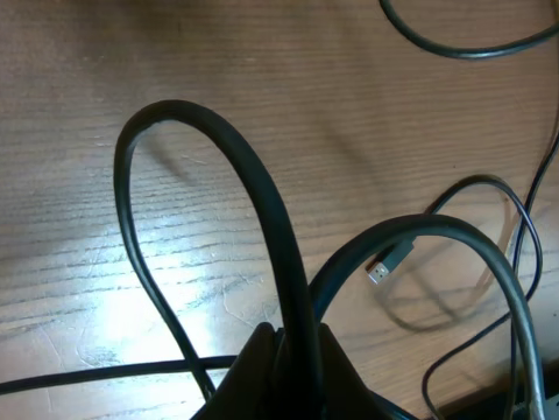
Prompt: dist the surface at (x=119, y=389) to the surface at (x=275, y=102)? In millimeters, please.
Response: 198 millimeters.

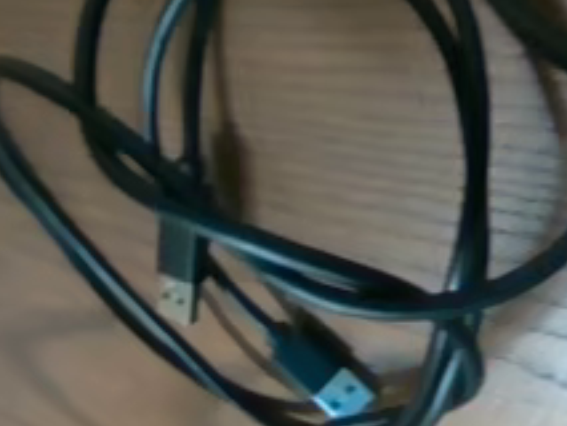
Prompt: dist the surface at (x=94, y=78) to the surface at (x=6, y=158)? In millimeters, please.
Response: 67 millimeters.

